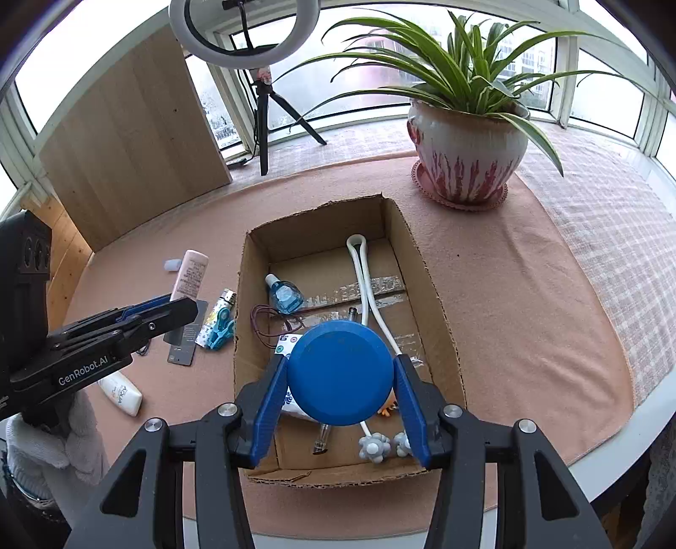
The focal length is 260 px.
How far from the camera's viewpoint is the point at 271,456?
19.6cm

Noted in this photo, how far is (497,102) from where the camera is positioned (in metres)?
0.19

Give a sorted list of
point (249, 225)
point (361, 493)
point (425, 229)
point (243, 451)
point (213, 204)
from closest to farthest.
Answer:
point (243, 451)
point (361, 493)
point (425, 229)
point (249, 225)
point (213, 204)

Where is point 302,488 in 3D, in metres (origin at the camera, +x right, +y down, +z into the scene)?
(-0.034, 0.182, 0.190)

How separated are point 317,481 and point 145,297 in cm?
40.7

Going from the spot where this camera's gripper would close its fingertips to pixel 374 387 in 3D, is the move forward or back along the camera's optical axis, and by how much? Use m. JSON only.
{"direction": "back", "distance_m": 0.023}

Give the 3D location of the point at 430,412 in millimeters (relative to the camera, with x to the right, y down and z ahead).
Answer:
(30, 39, 76)

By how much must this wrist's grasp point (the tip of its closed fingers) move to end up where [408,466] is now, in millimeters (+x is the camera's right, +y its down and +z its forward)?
(51, 94, 31)

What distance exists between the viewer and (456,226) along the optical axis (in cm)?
30.8

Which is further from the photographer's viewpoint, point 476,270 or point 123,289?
point 123,289

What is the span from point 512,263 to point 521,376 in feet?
0.45

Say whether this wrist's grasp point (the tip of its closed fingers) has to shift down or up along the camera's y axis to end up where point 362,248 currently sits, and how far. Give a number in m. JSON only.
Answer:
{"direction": "up", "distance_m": 0.087}

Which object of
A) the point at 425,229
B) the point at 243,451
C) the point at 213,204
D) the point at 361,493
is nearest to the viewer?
the point at 243,451

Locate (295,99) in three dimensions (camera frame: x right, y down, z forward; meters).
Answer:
(-0.101, -0.449, 0.474)

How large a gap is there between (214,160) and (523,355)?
0.60 metres

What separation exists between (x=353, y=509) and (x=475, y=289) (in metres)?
0.26

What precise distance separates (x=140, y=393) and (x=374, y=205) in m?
0.39

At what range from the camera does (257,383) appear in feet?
0.30

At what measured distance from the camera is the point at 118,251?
0.48 meters

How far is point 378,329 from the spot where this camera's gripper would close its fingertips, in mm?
130

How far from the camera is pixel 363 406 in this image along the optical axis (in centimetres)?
10.5

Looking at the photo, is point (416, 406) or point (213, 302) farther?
point (213, 302)

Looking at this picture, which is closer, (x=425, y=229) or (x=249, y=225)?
(x=425, y=229)

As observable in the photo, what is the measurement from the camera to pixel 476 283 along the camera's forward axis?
0.26m

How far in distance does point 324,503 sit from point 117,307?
19.36 inches

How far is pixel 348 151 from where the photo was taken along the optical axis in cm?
45.5

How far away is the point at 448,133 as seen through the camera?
0.22 metres
